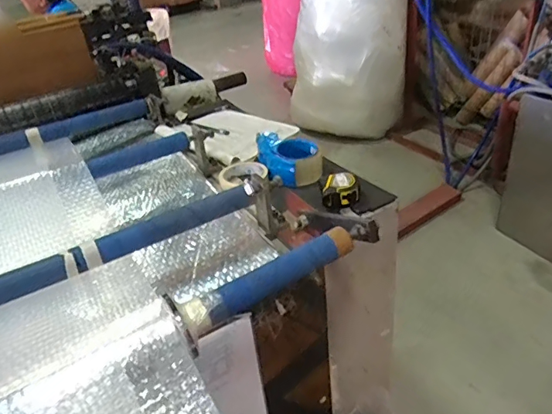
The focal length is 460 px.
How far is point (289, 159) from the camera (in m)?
0.872
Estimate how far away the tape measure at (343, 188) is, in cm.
80.4
